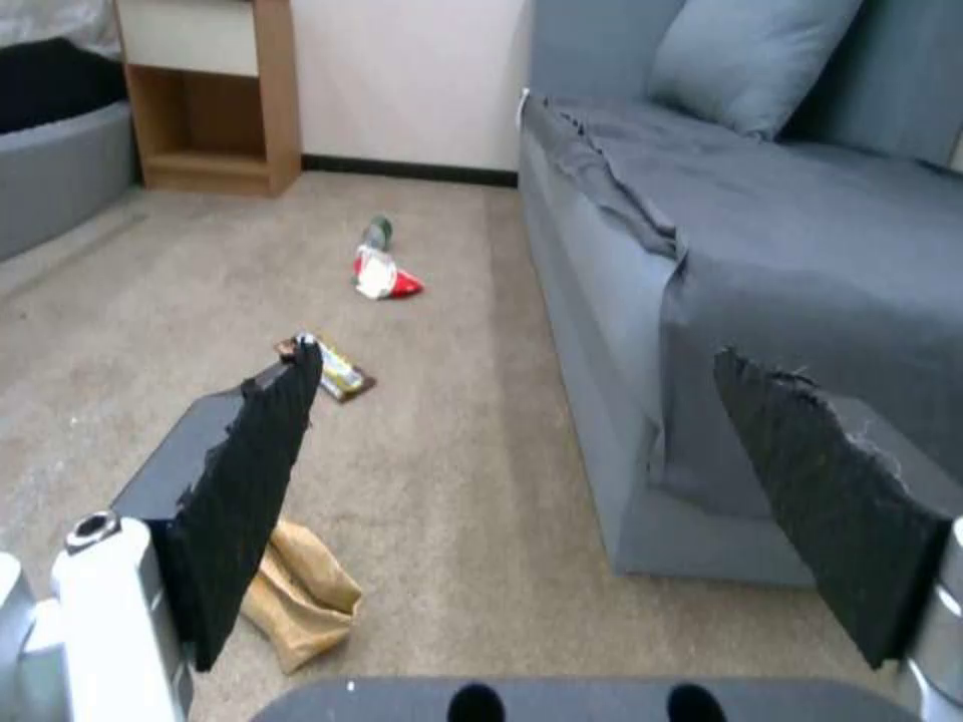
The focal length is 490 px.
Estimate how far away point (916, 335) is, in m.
0.423
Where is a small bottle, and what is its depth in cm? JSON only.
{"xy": [379, 232], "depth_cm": 126.1}
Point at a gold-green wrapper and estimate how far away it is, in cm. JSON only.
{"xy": [337, 368], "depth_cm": 85.6}
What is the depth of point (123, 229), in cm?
125.8
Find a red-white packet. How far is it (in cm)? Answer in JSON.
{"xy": [383, 279], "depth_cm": 109.1}
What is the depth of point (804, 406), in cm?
9.6
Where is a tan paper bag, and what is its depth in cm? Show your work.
Position in the image: (297, 608)
Endpoints: (253, 623), (337, 561)
Apparent span = √((337 − 253)² + (623 − 561)²) = 104 px
Physical span ≈ 9.9 cm
Distance from the camera = focal length × physical span ÷ apparent span = 490 × 9.9 ÷ 104 = 46.6 cm
